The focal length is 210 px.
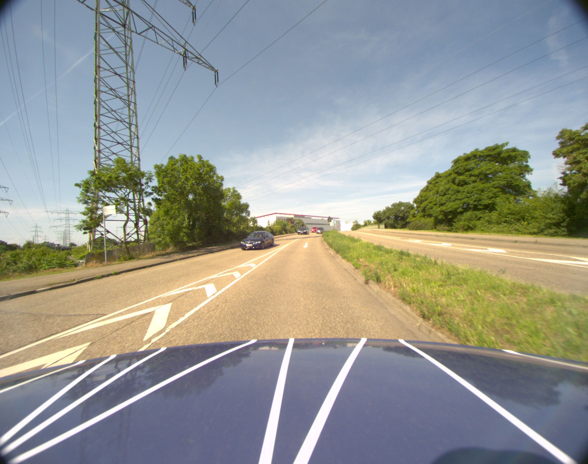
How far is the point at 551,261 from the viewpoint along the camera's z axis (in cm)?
752

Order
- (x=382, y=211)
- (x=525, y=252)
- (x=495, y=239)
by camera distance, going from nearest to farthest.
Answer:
(x=525, y=252)
(x=495, y=239)
(x=382, y=211)

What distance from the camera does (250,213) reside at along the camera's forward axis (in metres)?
33.8

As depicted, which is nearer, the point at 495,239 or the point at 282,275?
the point at 282,275

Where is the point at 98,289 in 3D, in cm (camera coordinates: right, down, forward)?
(-671, 198, 724)

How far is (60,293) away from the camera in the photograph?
6958 millimetres

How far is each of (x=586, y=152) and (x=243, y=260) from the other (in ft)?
65.2

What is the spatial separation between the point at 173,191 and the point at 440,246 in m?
19.5

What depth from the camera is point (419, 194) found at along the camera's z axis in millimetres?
35847

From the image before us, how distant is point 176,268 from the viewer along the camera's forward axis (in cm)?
1057

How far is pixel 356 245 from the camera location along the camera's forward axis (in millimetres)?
12549

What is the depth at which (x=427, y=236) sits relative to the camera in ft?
66.7

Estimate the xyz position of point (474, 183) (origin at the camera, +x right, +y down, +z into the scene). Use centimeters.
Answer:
(2058, -551, 2459)

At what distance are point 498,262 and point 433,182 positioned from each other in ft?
107

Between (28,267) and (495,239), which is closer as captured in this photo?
(495,239)

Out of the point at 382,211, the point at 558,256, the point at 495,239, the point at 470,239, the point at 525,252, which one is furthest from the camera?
the point at 382,211

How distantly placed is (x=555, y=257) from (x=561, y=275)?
3562 millimetres

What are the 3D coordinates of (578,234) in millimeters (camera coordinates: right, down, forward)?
(18354, 197, 13984)

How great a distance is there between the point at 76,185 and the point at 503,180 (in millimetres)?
37149

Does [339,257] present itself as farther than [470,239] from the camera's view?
No

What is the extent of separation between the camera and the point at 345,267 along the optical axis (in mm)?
8521

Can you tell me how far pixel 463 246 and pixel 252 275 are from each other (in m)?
11.9

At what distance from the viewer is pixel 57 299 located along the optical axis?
6.30 m
